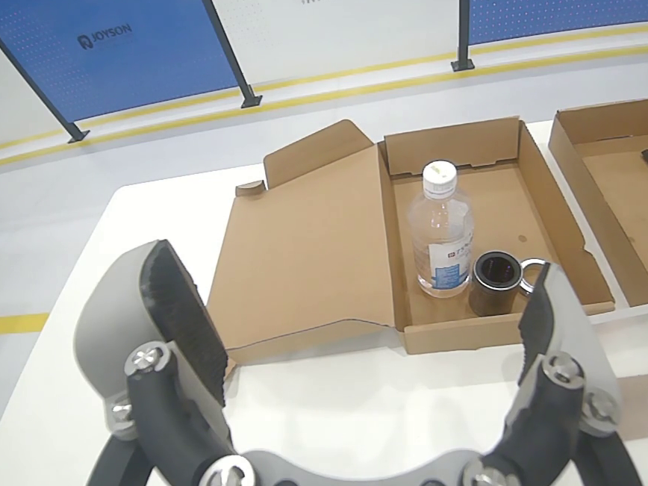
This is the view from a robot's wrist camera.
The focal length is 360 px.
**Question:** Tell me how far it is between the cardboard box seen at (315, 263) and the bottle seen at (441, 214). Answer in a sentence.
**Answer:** The cardboard box seen at (315, 263) and the bottle seen at (441, 214) sit about 0.19 m from each other.

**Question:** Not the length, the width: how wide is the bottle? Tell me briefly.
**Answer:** The real width of the bottle is roughly 0.06 m.

